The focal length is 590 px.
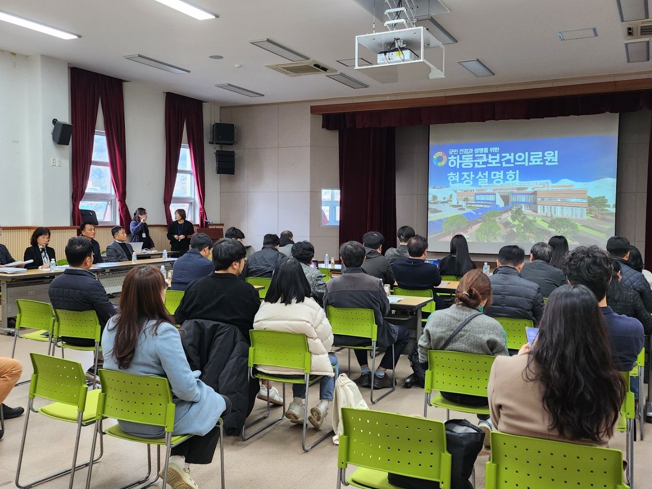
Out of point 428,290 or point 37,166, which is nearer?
point 428,290

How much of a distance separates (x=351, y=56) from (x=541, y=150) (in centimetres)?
413

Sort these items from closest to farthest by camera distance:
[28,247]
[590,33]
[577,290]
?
[577,290] < [590,33] < [28,247]

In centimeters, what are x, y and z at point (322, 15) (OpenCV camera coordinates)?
(-3, -268, 693)

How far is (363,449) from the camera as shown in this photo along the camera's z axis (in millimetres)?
2343

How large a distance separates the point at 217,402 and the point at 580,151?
30.4 ft

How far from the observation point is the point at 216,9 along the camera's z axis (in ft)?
22.4

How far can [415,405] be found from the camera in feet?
15.3

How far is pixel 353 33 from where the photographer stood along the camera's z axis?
761 centimetres

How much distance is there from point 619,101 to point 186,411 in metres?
9.43

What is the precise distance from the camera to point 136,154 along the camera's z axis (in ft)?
36.0

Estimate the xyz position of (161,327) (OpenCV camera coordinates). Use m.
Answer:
(-0.78, 0.40, 2.83)

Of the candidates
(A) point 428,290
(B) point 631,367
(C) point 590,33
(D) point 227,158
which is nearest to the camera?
(B) point 631,367

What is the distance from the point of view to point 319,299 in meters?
5.46

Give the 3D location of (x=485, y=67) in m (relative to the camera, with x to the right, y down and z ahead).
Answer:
(2.51, -2.79, 9.28)

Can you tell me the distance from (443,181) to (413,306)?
280 inches

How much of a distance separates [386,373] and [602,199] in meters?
6.82

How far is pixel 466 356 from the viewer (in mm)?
3258

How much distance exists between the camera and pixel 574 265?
2.75 meters

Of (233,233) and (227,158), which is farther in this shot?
(227,158)

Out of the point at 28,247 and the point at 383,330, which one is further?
the point at 28,247

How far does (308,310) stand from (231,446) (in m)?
1.01

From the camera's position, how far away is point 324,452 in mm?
3762
